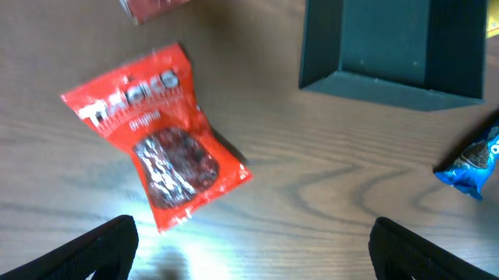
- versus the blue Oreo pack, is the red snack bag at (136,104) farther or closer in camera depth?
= closer
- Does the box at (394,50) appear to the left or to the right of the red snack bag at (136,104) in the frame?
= right
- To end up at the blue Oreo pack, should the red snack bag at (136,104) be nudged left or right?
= right
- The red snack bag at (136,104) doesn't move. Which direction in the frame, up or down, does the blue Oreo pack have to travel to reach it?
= up
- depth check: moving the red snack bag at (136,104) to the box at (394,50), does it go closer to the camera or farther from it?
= farther
